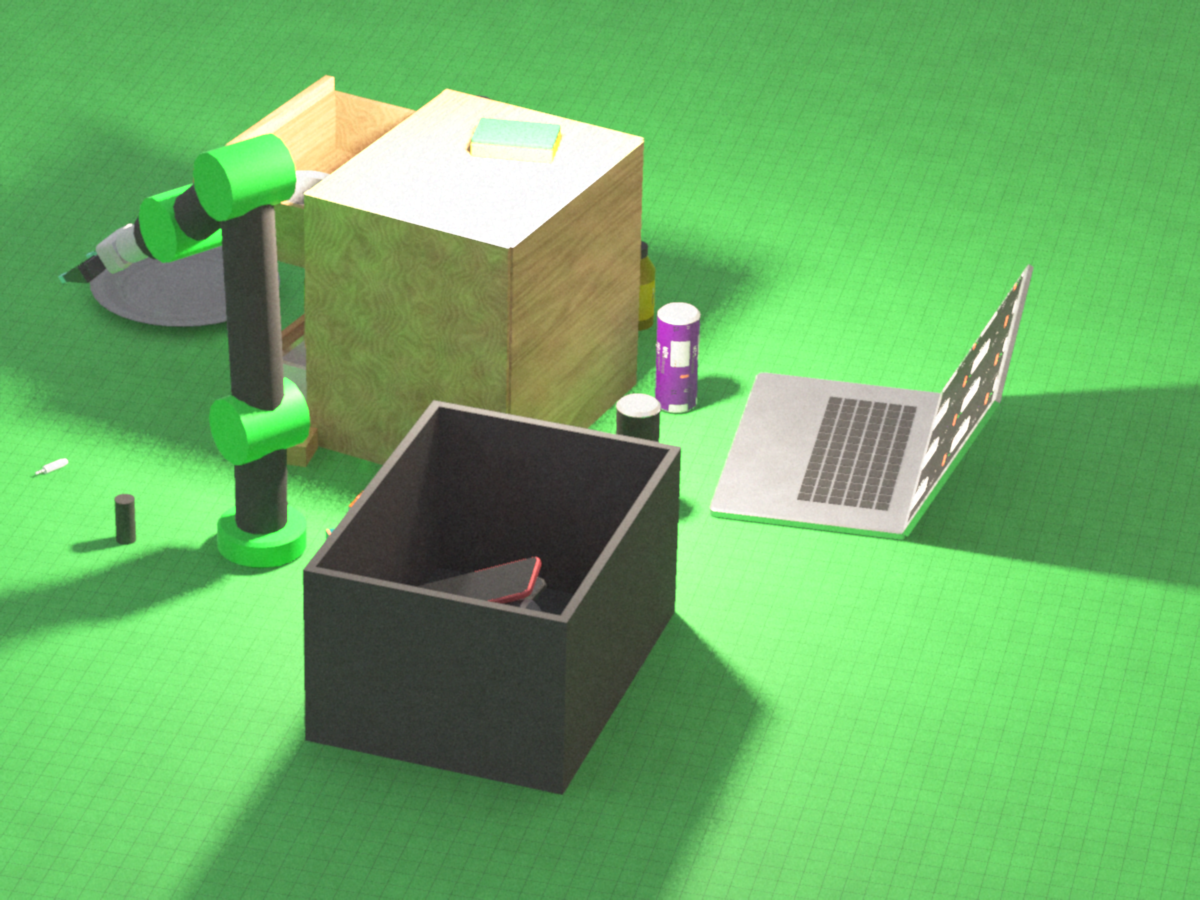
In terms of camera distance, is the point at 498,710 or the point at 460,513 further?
the point at 460,513

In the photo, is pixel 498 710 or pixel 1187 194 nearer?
pixel 498 710

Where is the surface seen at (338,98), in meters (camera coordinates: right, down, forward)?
(-0.333, -0.447, 5.296)

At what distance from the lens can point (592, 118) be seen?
5.979 meters

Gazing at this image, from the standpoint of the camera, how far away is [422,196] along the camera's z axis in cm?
497.8

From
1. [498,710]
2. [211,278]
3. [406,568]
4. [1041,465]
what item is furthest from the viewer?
[211,278]

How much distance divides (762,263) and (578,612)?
1.270 m

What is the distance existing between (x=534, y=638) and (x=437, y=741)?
19.1 centimetres

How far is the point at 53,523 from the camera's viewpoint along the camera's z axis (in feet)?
16.288

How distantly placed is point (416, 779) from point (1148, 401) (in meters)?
1.256

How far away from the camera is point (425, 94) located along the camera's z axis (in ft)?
19.806

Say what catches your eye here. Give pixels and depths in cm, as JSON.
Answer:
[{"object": "cylinder", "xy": [125, 519], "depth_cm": 490.8}, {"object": "sponge", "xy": [516, 140], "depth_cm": 506.2}]

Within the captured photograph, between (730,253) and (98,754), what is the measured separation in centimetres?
142.9

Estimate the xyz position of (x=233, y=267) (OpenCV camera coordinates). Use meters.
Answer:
(-0.416, -0.207, 4.728)

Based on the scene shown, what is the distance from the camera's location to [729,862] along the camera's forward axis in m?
4.394

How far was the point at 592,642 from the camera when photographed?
4500 mm

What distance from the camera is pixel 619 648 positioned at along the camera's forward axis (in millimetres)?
4614

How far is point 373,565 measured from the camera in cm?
466.1
